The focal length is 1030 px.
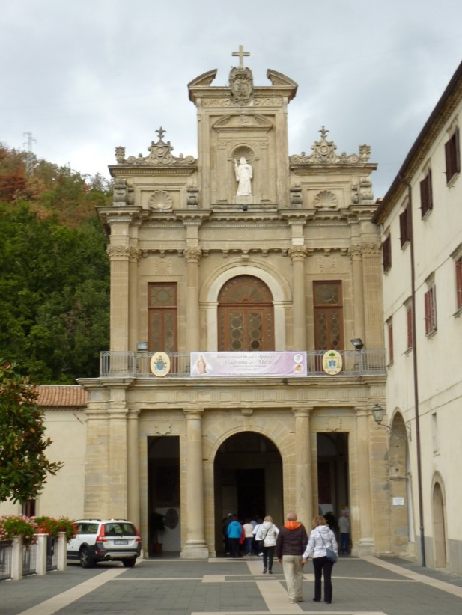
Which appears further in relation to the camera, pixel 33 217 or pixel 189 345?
pixel 33 217

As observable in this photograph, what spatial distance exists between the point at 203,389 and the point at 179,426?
161cm

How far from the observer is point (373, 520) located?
35149 mm

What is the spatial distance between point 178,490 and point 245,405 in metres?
7.31

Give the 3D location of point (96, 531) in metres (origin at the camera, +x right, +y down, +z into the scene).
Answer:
(-4.22, 7.03, 31.96)

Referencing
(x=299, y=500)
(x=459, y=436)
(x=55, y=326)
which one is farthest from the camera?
(x=55, y=326)

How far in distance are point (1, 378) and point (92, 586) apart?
7626 mm

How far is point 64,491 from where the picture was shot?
41.7 m

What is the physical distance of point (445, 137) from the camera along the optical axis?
87.5ft

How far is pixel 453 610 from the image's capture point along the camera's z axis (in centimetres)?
1762

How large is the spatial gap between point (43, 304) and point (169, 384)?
72.3 ft

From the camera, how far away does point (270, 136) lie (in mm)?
39186

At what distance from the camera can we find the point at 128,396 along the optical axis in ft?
118

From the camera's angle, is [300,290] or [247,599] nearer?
[247,599]

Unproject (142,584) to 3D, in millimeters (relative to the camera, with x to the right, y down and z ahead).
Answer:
(-2086, 6550, 24064)

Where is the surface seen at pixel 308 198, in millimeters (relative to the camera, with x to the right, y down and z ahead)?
(2930, -4098, 38762)

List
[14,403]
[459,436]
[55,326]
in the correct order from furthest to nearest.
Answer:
[55,326] > [459,436] > [14,403]

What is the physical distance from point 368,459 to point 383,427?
1229 mm

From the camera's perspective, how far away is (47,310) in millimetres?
55157

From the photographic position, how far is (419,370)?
3013cm

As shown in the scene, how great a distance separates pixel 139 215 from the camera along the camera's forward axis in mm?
37759

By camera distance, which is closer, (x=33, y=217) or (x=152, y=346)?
(x=152, y=346)

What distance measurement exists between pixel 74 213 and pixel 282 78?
121 feet
